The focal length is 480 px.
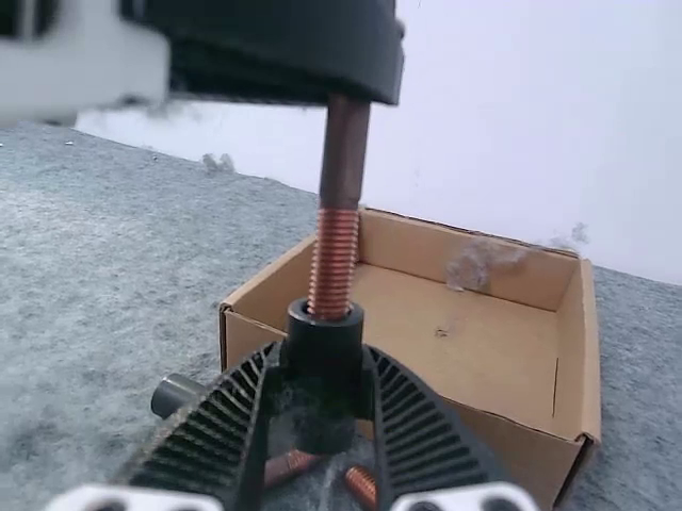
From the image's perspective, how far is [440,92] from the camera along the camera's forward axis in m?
0.441

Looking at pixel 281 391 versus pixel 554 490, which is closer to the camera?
pixel 281 391

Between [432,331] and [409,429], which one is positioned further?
[432,331]

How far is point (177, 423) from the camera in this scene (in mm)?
93

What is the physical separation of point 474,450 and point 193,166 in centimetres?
54.8

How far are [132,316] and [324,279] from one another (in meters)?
0.201

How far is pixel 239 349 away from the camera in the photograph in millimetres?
226

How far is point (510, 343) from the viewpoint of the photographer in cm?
29.7

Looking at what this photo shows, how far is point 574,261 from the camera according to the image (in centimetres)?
31.1

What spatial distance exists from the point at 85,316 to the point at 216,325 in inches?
2.77

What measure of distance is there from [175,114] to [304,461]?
0.508 metres

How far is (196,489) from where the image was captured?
79mm

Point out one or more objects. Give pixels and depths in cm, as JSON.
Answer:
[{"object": "spare sleeve", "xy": [172, 397], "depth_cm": 20.4}, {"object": "black sleeve", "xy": [322, 357], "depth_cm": 11.4}]

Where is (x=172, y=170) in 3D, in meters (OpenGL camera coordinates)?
(-0.201, 0.096, -0.542)

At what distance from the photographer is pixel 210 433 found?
0.091m

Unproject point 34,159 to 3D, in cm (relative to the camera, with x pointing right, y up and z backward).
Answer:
(-34.2, 10.5, -52.1)

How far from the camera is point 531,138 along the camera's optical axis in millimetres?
422
